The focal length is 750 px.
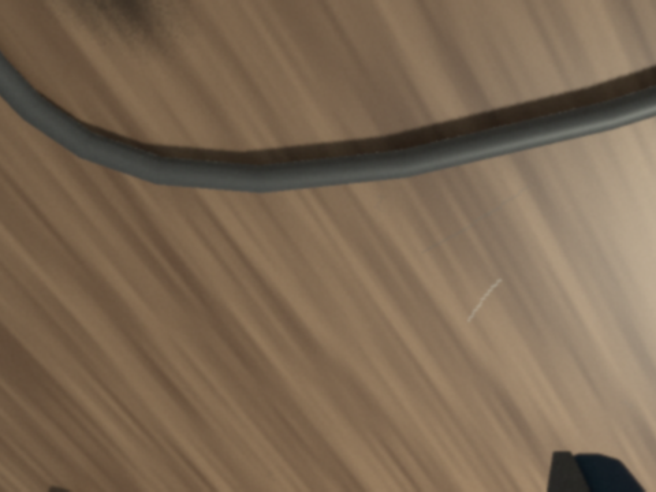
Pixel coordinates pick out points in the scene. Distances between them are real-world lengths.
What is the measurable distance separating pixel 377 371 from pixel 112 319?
0.06m

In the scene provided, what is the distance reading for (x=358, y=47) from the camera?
0.14 metres

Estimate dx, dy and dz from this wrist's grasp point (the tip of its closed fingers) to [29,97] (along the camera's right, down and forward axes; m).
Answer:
(-0.046, -0.057, 0.047)

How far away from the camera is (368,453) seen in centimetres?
18.7

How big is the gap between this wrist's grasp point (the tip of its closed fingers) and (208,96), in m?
0.08

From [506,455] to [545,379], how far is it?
0.02 m

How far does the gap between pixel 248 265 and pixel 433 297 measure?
42mm

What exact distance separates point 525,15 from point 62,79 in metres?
0.09

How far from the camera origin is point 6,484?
7.54 inches

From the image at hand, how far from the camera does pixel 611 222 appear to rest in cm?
16.0

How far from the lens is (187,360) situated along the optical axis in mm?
175

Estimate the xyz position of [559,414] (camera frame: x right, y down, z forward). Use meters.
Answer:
(0.056, 0.041, 0.183)

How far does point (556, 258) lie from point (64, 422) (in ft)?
0.40

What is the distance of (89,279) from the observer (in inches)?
6.51

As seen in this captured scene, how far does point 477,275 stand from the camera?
16.6 centimetres

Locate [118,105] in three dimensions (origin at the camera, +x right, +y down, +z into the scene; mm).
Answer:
(-42, -28, 148)

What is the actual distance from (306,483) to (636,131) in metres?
0.11

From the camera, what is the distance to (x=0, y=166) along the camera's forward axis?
154 mm

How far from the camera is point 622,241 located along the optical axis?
0.16 meters

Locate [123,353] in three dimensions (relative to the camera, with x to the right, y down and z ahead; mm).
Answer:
(-47, 25, 174)
